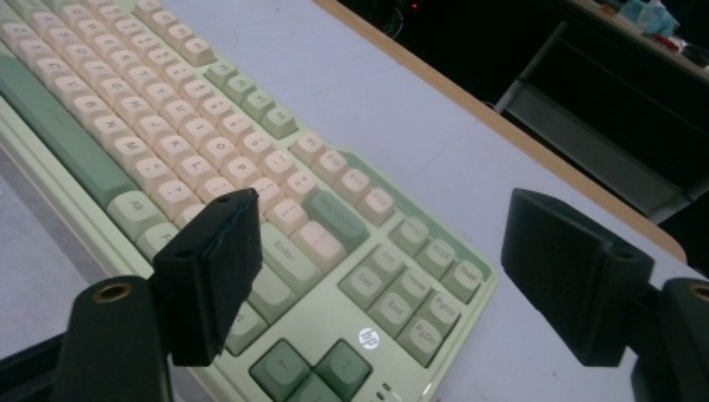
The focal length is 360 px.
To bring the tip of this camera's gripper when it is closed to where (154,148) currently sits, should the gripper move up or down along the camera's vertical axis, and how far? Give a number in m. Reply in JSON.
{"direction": "up", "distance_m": 0.035}

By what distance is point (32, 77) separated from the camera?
199 millimetres

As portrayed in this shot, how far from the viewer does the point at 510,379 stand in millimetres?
212

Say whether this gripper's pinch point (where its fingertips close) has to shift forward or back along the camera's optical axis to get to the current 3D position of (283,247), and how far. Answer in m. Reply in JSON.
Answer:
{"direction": "forward", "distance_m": 0.068}

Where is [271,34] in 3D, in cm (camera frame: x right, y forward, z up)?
(-8.7, 38.5, 17.7)

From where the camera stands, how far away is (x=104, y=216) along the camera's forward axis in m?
0.168

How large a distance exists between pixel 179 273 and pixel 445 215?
0.812 feet

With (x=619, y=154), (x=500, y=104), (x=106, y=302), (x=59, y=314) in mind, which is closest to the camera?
(x=106, y=302)

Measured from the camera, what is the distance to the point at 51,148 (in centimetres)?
18.2

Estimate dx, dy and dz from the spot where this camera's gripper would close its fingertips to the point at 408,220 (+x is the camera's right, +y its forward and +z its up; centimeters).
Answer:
(2.3, 9.8, -0.5)

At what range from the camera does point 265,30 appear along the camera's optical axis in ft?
1.258

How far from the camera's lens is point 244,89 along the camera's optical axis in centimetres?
24.1

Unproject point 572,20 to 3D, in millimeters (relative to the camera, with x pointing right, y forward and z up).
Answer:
(607, 1000, 498)

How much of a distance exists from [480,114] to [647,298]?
43.2 centimetres

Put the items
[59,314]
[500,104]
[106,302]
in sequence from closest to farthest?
[106,302]
[59,314]
[500,104]

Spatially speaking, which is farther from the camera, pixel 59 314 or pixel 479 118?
pixel 479 118

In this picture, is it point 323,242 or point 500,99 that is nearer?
point 323,242

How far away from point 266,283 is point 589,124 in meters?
1.627

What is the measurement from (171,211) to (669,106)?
5.342 ft

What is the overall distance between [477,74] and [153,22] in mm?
1595

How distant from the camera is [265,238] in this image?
180mm

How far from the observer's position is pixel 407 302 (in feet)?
0.614

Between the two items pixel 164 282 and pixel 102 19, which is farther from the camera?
pixel 102 19

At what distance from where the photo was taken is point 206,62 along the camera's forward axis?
0.258 metres

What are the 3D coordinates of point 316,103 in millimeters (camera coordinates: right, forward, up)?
(-33, 329, 88)

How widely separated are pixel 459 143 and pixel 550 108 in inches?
53.50

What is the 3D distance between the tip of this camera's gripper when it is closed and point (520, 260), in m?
0.040
